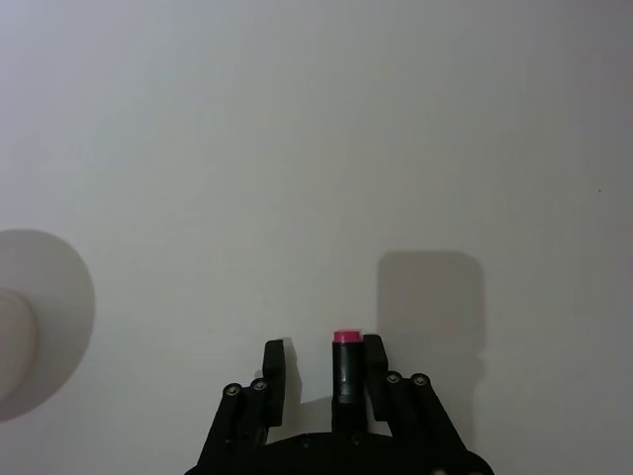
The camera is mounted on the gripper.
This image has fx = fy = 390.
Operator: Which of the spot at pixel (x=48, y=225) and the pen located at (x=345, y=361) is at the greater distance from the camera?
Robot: the spot at pixel (x=48, y=225)
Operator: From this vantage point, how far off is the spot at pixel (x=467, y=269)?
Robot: roughly 20.5 cm
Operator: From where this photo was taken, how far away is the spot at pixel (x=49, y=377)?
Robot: roughly 19.2 cm
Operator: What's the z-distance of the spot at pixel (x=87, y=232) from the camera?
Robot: roughly 21.2 cm
